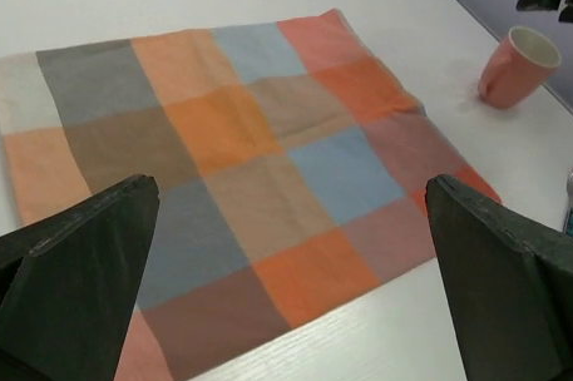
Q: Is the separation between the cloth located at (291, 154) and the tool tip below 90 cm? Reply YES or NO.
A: YES.
